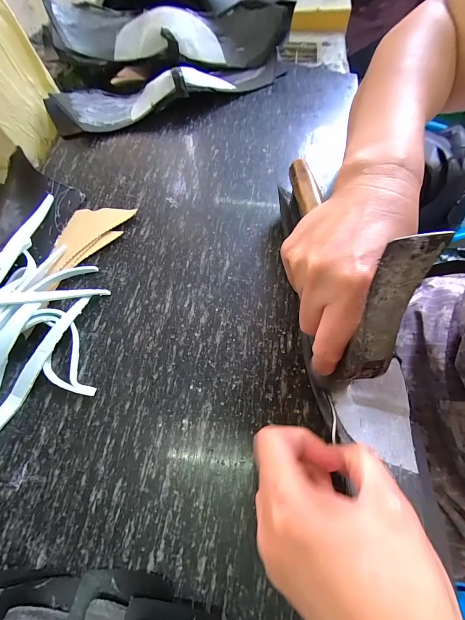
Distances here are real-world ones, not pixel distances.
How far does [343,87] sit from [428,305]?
1.096 feet

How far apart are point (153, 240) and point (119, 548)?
263 mm

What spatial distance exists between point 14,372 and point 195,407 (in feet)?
0.539

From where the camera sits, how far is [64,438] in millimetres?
216

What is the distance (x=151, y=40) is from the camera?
380 mm

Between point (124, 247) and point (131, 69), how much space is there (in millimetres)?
337

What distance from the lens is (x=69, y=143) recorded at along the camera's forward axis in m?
0.371

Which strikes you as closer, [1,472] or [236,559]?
[236,559]

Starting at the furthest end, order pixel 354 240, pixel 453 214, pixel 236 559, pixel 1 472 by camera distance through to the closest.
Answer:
pixel 453 214, pixel 1 472, pixel 236 559, pixel 354 240

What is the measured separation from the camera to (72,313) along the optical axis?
247 mm

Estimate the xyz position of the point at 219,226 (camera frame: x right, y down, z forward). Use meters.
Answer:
(-0.015, -0.091, 0.302)

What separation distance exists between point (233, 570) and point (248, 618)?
0.025 meters

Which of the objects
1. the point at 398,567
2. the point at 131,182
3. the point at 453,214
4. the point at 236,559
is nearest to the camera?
the point at 398,567

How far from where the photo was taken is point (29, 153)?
1.191 feet

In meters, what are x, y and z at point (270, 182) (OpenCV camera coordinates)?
(0.044, -0.150, 0.327)

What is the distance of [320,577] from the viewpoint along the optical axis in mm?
113

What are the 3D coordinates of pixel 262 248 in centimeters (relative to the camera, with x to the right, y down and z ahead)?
(3.0, -6.4, 28.8)

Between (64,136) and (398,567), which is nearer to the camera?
(398,567)

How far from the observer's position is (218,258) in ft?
0.929

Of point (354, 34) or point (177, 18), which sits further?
point (354, 34)

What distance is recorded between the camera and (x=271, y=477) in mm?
136

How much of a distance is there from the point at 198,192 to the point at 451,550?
0.480m

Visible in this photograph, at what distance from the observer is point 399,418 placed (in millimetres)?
213
